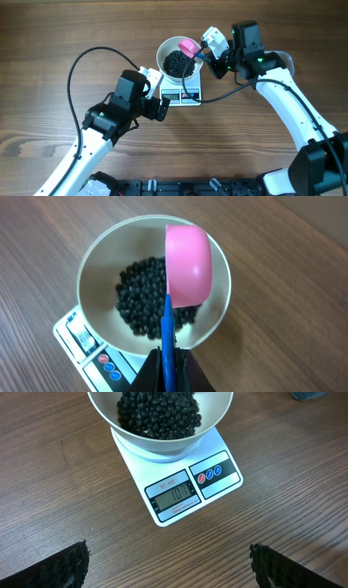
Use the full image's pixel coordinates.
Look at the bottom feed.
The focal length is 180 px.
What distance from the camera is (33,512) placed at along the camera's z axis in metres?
0.24

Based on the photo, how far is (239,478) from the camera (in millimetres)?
272

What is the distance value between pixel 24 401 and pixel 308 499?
0.49 meters

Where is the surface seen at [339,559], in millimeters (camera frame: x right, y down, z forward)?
(264, 110, 280)

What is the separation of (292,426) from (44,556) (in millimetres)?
455

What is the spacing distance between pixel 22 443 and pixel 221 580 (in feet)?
1.18

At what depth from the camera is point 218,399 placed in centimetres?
22.6

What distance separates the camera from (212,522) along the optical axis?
27.0 centimetres

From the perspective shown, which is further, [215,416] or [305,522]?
[305,522]

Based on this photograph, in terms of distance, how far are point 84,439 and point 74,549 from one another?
0.24 m

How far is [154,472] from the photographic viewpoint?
25.3 centimetres

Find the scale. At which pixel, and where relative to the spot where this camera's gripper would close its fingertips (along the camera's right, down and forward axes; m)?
[218,487], offset (0.066, -0.038, 0.170)

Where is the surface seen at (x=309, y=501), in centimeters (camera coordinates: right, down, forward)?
(22.9, 1.8, 29.6)

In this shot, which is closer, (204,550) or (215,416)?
(215,416)

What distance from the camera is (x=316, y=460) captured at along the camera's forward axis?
316 mm

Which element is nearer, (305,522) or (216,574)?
(216,574)

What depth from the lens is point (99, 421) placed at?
0.938ft

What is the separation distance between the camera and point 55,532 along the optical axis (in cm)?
24.2
